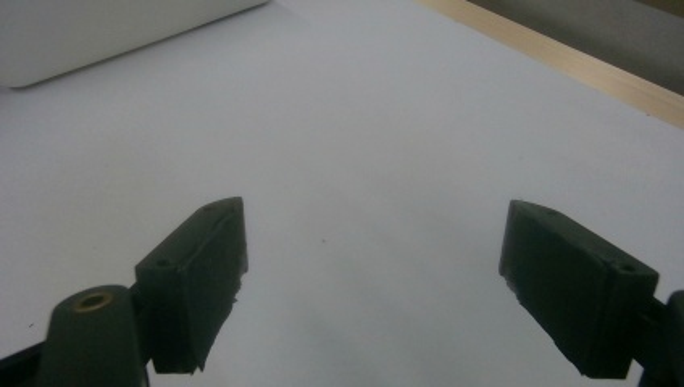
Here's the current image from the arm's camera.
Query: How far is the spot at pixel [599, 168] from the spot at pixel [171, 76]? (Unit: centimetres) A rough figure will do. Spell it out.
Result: thirty-four centimetres
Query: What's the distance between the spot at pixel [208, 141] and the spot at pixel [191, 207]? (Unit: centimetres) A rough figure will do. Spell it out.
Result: six centimetres
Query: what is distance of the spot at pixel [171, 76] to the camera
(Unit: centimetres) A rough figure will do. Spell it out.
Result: twenty-nine centimetres
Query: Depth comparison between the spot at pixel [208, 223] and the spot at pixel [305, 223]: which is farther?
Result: the spot at pixel [305, 223]
